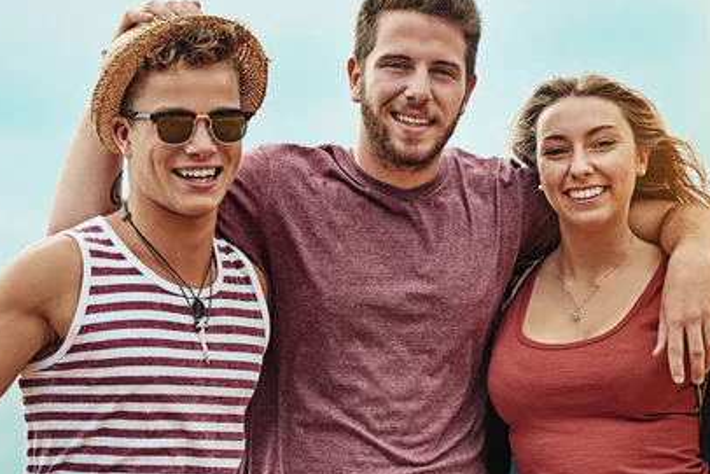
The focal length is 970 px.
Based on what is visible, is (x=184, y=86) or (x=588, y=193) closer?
(x=184, y=86)

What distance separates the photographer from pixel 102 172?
2.98m

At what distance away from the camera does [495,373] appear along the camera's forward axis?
10.4ft

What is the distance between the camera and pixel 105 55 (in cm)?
272

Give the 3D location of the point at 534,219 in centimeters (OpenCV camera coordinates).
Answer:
(64, -6, 347)

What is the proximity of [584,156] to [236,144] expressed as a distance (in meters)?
1.16

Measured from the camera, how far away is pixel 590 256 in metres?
3.27

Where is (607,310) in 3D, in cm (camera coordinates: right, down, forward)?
(81, 24, 311)

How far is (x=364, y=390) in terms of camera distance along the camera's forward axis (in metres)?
3.04

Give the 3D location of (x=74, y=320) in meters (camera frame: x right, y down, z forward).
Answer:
(-0.71, 0.21, 2.48)

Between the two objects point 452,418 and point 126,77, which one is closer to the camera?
point 126,77

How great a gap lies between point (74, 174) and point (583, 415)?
1722mm

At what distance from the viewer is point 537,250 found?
3.51 m

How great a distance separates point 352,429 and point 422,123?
1.02m

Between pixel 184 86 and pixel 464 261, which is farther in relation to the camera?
pixel 464 261

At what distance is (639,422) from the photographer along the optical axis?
2.96 metres

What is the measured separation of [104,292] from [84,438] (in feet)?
1.22

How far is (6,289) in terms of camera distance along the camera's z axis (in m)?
2.41

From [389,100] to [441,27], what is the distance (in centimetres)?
31

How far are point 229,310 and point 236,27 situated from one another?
0.81 metres

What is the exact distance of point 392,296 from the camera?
3.09 m
